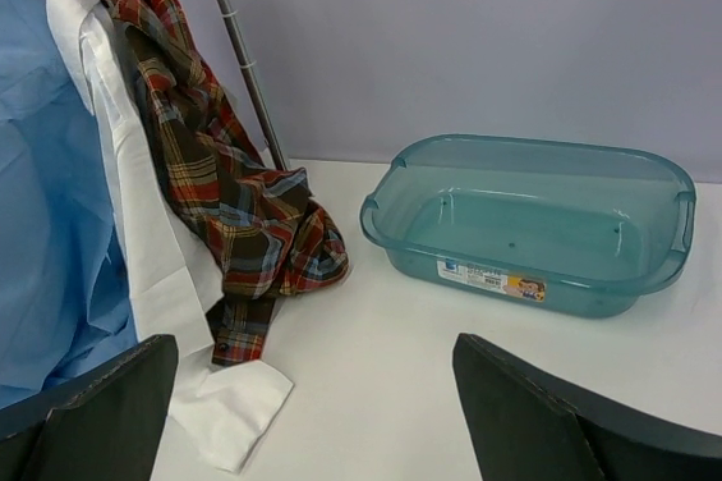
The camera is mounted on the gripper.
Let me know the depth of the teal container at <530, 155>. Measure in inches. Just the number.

27.6

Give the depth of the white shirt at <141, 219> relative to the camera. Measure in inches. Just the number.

19.7

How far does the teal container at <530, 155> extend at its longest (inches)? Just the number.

14.6

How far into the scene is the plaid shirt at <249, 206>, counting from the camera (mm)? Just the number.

579

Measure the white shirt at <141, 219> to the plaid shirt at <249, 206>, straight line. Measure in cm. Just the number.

12.8

